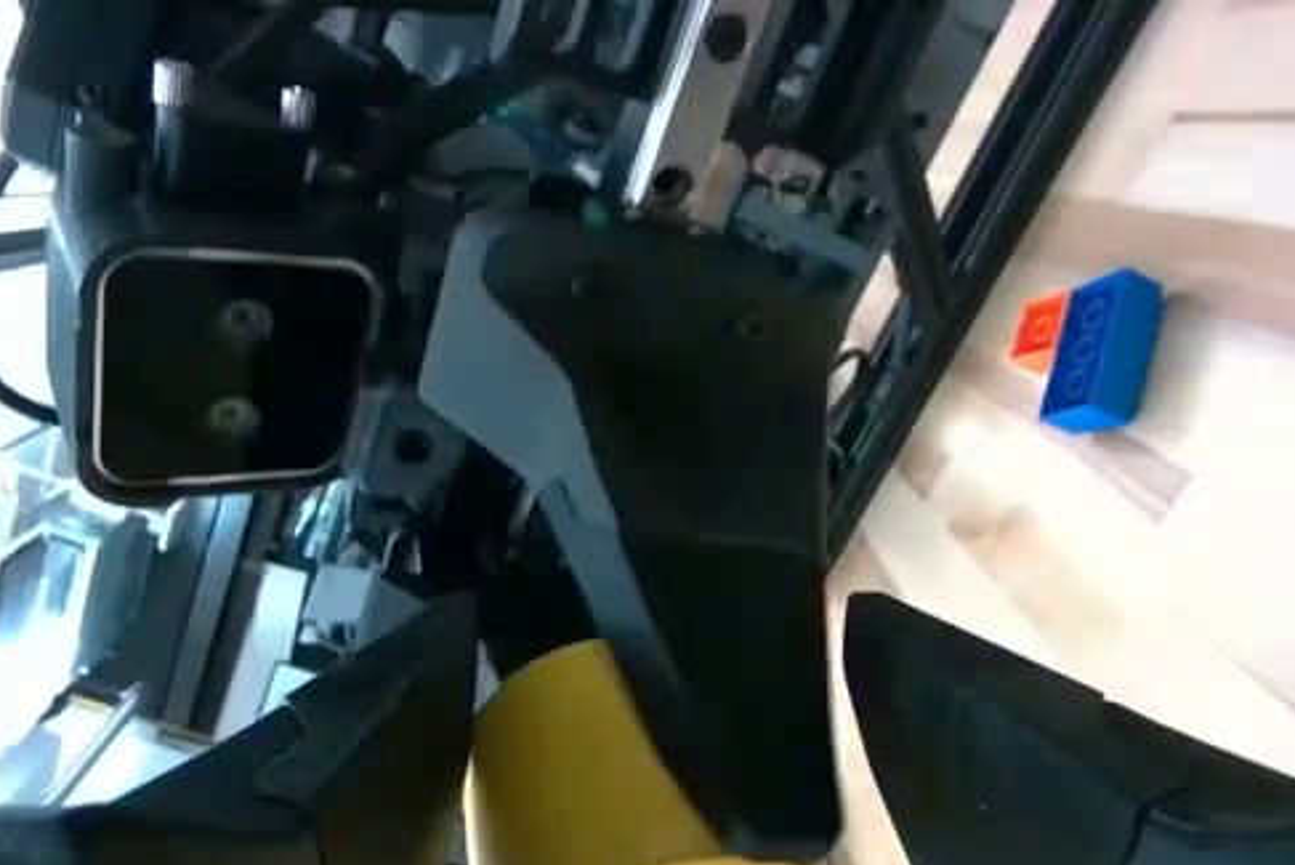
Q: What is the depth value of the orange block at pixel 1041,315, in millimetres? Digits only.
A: 401
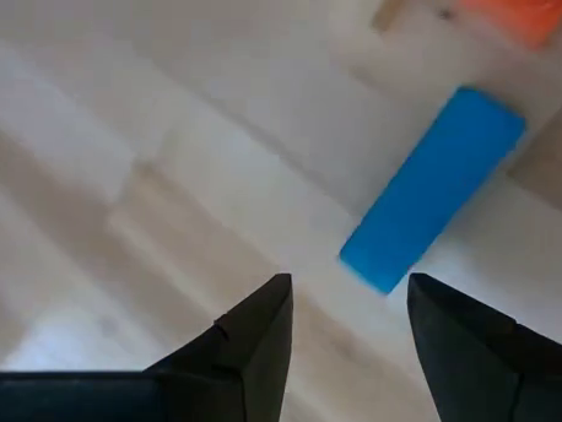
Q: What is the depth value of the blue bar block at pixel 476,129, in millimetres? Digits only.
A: 127
